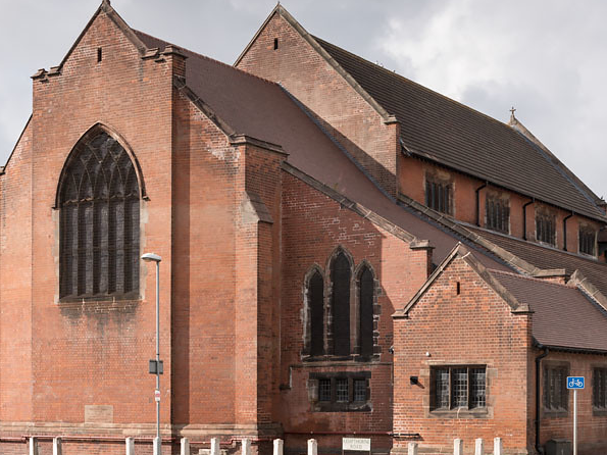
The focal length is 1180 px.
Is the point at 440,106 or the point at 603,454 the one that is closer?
the point at 603,454

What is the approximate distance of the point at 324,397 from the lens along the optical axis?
3751 centimetres

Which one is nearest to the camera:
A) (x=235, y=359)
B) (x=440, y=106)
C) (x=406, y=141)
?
(x=235, y=359)

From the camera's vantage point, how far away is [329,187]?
38.5 meters

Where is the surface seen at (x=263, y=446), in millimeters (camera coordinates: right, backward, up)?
(-1215, -36026, -6686)

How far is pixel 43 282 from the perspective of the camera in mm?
40230

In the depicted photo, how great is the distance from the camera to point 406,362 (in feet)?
113

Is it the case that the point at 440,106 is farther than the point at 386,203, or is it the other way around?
the point at 440,106

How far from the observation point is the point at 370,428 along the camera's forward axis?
3649cm

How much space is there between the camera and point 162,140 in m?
38.1

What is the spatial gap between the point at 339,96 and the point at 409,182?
427 centimetres

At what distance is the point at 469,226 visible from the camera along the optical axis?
46375 mm

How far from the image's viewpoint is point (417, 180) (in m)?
45.1

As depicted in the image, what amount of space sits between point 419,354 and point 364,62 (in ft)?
61.6

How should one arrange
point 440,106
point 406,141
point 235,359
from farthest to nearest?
point 440,106
point 406,141
point 235,359

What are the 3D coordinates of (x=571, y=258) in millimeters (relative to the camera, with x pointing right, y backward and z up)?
(12336, -53885, -1428)

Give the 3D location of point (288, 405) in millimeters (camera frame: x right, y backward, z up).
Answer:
(-490, -37799, -5708)

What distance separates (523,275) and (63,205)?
1577cm

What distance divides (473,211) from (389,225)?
12.8 m

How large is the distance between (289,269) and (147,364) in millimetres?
5456

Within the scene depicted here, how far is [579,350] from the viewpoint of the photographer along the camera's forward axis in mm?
35129

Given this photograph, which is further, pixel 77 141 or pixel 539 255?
pixel 539 255

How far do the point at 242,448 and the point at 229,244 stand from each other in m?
7.22
